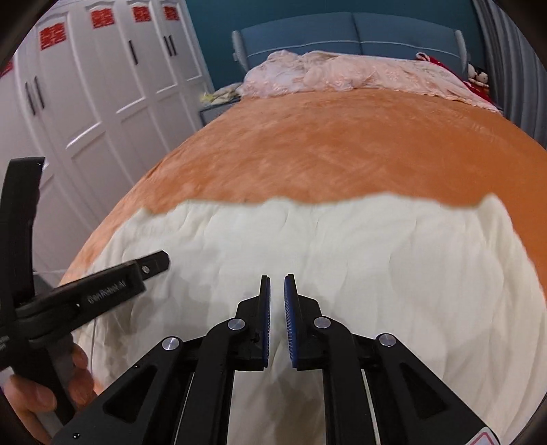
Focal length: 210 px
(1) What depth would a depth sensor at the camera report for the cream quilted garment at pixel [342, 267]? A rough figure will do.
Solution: 16 cm
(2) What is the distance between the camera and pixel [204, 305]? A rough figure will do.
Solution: 16 cm
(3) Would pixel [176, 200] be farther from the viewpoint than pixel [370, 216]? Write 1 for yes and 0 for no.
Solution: 1
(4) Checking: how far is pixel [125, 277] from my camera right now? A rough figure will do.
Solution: 10 cm
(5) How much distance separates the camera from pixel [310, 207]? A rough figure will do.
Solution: 23 cm
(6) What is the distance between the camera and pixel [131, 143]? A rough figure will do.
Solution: 104 cm
